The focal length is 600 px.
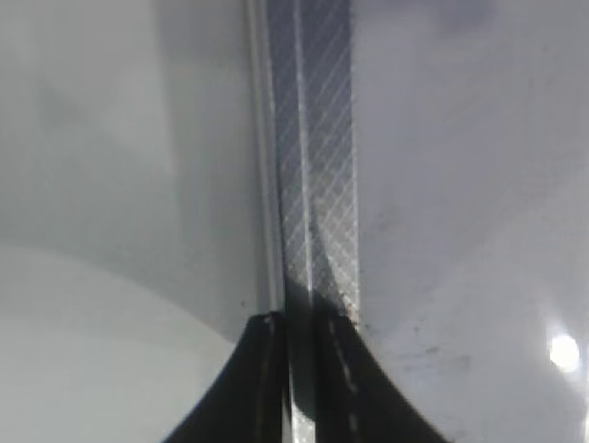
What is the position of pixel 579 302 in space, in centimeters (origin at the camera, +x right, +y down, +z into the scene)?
(6.0, 1.7, 12.9)

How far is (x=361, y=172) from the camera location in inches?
4.16

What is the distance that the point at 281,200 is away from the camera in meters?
0.10

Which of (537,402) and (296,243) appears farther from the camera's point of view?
(537,402)

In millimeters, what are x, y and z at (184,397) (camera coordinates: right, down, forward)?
(-22, 36, 123)

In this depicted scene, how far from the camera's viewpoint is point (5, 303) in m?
0.11

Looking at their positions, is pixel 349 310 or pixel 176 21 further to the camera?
pixel 349 310

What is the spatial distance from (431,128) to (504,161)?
0.055 feet

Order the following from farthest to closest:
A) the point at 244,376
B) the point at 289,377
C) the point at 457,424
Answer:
the point at 457,424
the point at 289,377
the point at 244,376

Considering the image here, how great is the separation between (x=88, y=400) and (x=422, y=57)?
8.9 cm

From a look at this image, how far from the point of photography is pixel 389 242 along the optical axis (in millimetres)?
112

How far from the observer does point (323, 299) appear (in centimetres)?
11.0

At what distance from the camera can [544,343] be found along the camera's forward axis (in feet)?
0.43

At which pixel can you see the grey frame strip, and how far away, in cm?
[312,148], 10.1 cm

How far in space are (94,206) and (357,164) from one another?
4.7cm

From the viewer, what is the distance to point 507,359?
0.13m

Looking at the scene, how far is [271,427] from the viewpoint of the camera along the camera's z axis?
0.262 feet

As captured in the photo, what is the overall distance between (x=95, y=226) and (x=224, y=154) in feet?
0.09
